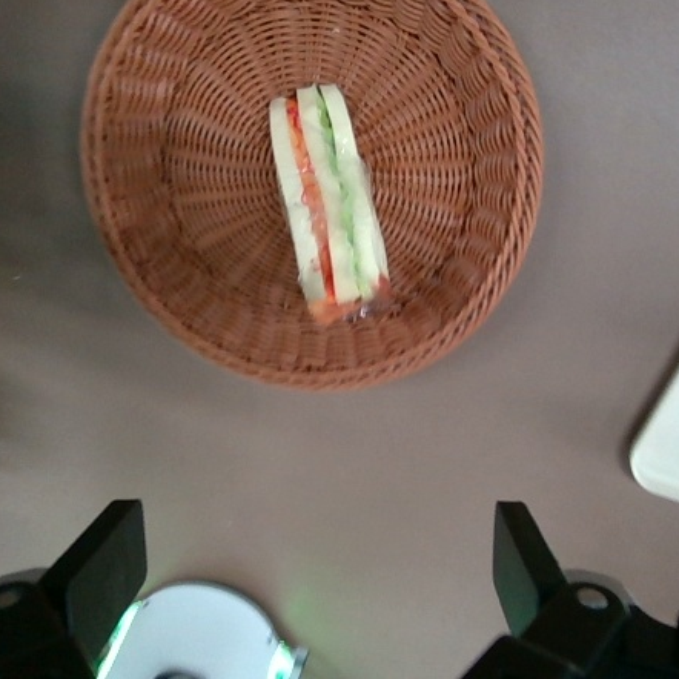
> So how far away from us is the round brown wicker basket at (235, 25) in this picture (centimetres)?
From the viewpoint of this photo, the round brown wicker basket at (235, 25) is 38.8 centimetres away.
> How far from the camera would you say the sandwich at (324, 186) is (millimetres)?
In this image, the depth of the sandwich at (324, 186) is roughly 346 millimetres.
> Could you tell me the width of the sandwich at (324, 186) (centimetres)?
The true width of the sandwich at (324, 186) is 5.1 centimetres.
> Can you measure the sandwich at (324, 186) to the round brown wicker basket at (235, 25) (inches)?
The round brown wicker basket at (235, 25) lies at a distance from the sandwich at (324, 186) of about 5.4 inches.
